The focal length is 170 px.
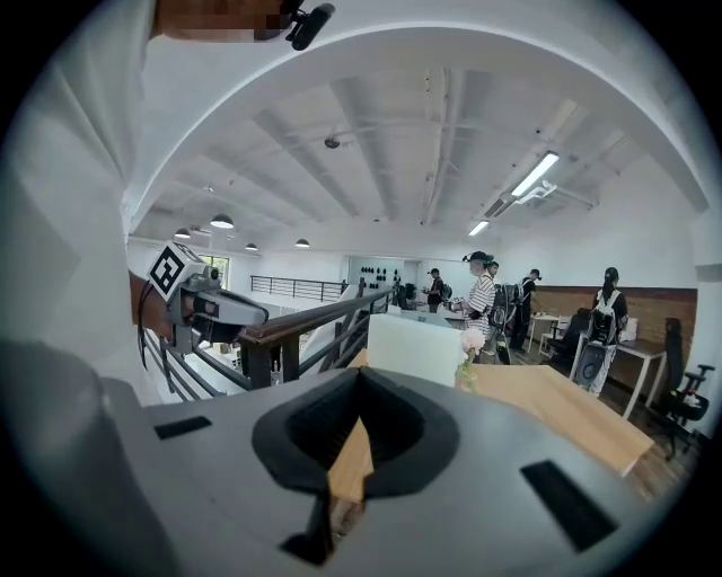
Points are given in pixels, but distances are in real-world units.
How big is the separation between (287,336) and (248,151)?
4.110 metres

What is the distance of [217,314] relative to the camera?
0.202m

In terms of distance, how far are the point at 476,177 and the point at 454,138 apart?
131.6 centimetres

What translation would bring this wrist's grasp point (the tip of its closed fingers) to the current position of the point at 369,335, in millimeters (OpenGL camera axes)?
(33, -88, -365)

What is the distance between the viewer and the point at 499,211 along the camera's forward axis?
8.955ft

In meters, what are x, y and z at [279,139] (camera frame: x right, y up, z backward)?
(-1.465, 2.649, -2.328)

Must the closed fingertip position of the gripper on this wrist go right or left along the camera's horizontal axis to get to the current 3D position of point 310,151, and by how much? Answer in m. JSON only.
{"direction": "left", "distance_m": 1.006}

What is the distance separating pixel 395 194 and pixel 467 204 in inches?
78.99

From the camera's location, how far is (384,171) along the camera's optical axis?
11.101ft

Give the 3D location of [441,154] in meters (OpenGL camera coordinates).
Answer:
(1.369, 2.208, -2.290)

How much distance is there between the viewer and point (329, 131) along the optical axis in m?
2.283

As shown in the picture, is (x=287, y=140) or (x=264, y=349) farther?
(x=287, y=140)

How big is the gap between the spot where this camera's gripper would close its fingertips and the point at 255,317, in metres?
0.183

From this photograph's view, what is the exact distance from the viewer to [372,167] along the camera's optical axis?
3.212 m

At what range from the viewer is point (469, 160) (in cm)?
233.2

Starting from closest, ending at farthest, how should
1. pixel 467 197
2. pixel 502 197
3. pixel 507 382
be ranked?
pixel 507 382, pixel 502 197, pixel 467 197

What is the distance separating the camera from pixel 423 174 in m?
3.189

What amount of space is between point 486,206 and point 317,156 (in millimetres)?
4304

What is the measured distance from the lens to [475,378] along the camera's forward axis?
457 millimetres

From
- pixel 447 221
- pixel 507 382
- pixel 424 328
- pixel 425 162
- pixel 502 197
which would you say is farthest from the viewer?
pixel 447 221

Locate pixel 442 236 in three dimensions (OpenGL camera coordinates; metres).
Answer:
(2.977, 1.795, -5.674)

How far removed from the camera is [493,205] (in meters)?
2.709

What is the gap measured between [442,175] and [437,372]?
3.767 m

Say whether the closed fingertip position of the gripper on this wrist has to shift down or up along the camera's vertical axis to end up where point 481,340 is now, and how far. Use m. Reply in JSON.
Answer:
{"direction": "down", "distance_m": 0.114}

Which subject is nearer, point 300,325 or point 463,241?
point 300,325

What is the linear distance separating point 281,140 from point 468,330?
12.528 ft
